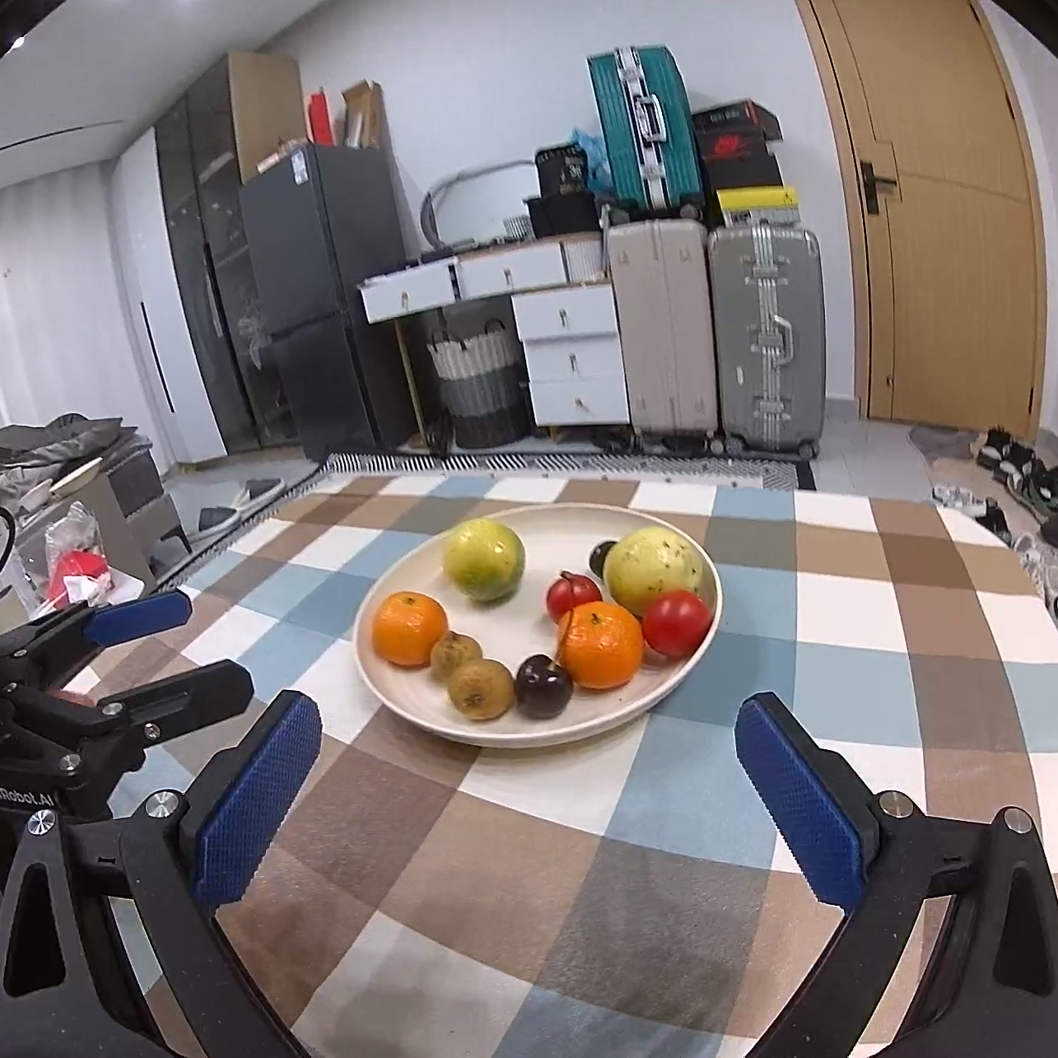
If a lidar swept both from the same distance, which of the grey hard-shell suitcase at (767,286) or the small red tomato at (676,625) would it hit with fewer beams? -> the small red tomato
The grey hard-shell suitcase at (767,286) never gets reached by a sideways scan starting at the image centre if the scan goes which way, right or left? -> left
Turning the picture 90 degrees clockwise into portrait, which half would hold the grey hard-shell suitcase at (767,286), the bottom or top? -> bottom
